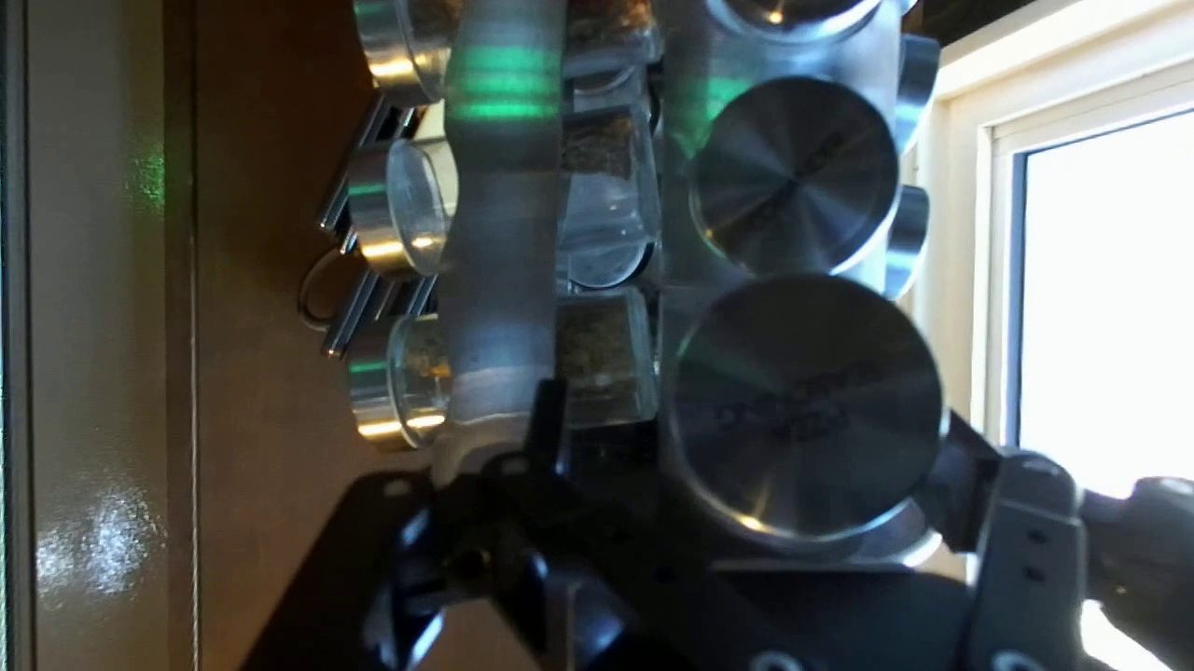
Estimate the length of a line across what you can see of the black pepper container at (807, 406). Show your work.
Actual span ≈ 4.6 cm
Edge pixels: (669, 410), (942, 410)
Apparent span = 942 - 669 = 273 px
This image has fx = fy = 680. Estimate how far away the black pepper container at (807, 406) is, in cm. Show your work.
Depth = focal length * actual span / apparent span = 680 * 4.6 / 273 = 11.5 cm
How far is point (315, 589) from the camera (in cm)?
8.8
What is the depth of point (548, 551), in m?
0.095
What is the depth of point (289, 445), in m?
0.567
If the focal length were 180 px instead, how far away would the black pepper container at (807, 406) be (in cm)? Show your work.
Depth = focal length * actual span / apparent span = 180 * 4.6 / 273 = 3.0 cm
